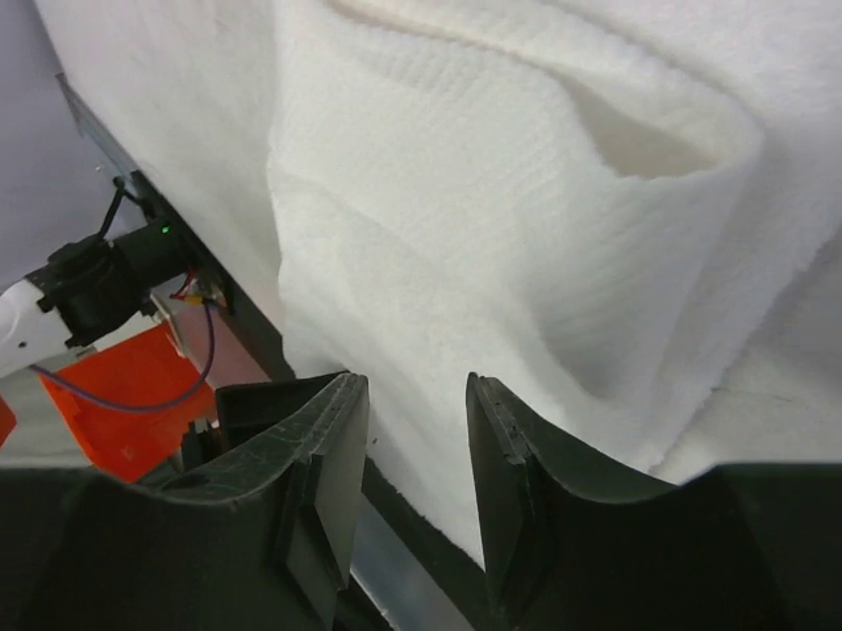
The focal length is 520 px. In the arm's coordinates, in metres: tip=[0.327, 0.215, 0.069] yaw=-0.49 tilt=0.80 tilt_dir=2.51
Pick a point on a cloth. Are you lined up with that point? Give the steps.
Cloth: at (615, 276)
Where the gripper would land, going straight down: (541, 278)
Offset right in the image ≈ 0.025 m
Offset up in the image ≈ 0.015 m
Image right, in the arm's axes = (cos(yaw), sin(yaw)) = (cos(-0.49), sin(-0.49)) = (0.882, -0.471)
Image up, in the arm's axes = (-sin(yaw), cos(yaw)) = (0.471, 0.882)
Move = offset right × image right + offset up × image up = 0.025 × (0.882, -0.471) + 0.015 × (0.471, 0.882) = (0.029, 0.001) m
New position = tip + move = (0.327, 0.215) + (0.029, 0.001) = (0.356, 0.216) m
Length of the move = √(0.029² + 0.001²) = 0.029 m
Lined up (within 0.02 m)? 0.029 ≥ 0.02, so no
